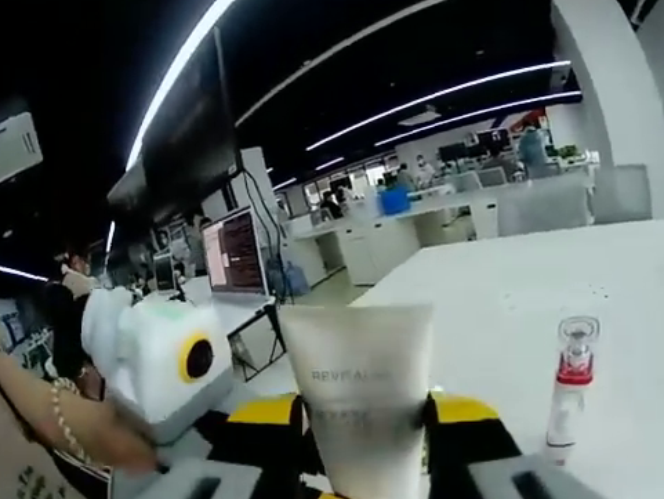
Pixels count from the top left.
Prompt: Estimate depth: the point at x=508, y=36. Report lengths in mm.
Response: 2458 millimetres

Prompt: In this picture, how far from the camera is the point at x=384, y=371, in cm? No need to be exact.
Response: 10 centimetres

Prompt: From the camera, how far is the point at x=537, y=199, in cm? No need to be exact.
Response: 105 centimetres

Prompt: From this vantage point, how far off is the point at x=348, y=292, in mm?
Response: 3355 millimetres

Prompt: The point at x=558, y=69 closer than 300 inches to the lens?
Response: Yes

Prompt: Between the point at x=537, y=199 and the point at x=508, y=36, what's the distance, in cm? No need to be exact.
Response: 319 centimetres

